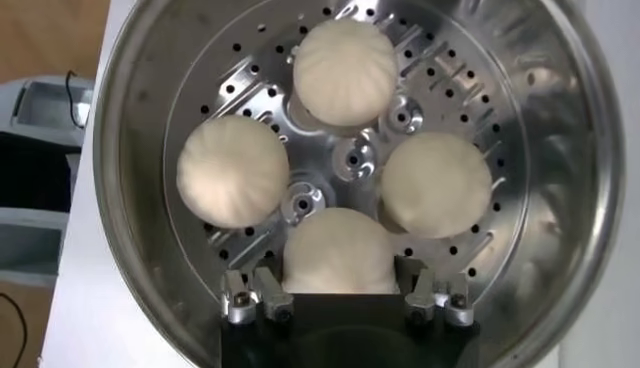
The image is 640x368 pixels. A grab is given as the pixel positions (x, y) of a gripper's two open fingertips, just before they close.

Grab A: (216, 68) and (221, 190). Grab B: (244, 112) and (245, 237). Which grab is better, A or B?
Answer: B

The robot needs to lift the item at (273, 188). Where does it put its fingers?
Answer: [[231, 112], [234, 238]]

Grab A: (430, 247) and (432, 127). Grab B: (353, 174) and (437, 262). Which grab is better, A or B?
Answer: A

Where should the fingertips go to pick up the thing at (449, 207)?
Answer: [[416, 126], [444, 246]]

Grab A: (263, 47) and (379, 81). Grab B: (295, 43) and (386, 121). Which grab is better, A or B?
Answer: B

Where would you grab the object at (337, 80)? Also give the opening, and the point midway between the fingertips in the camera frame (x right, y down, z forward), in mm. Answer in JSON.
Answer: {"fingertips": [[285, 62], [401, 96]], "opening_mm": 90, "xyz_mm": [15, -81, 248]}

